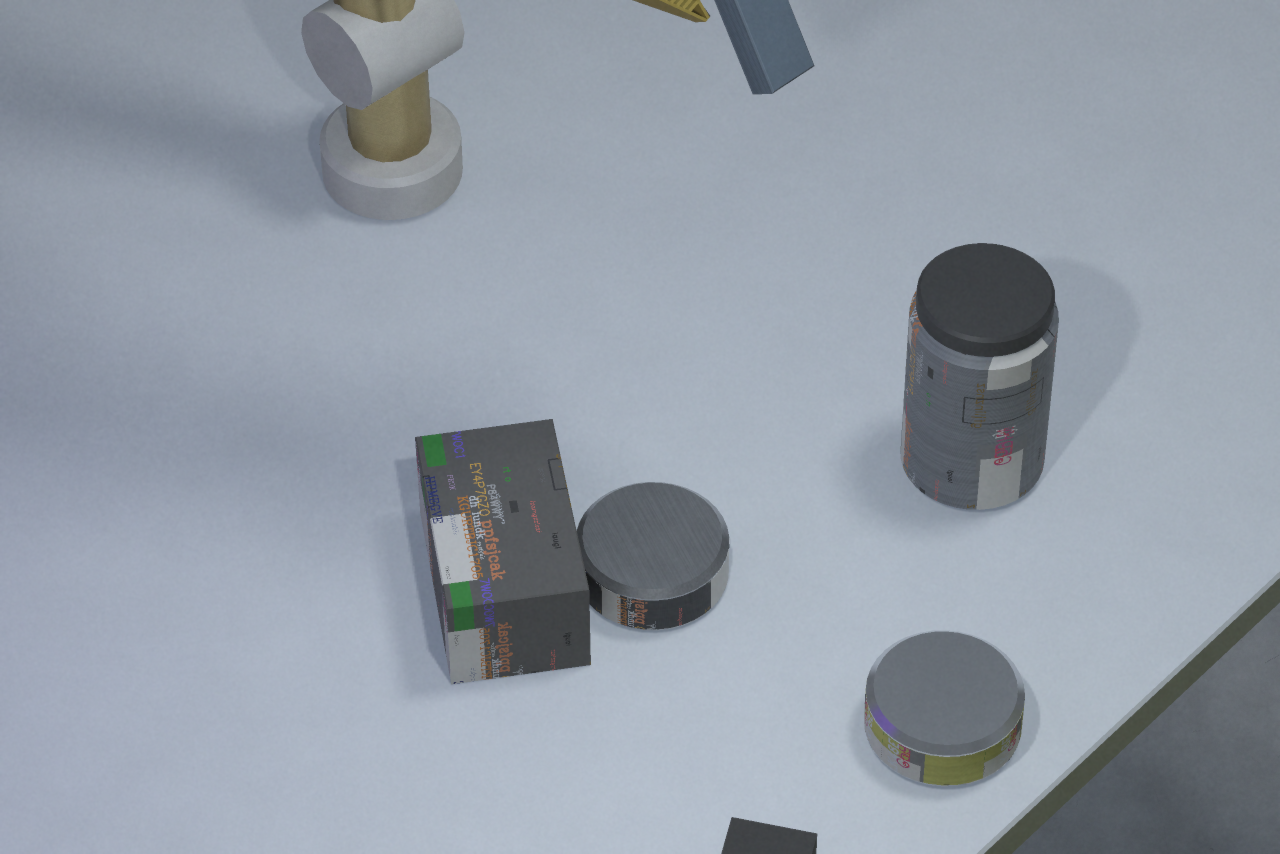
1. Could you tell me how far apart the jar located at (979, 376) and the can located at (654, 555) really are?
roughly 20 cm
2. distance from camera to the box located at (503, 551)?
roughly 222 cm
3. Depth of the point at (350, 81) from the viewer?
roughly 240 cm
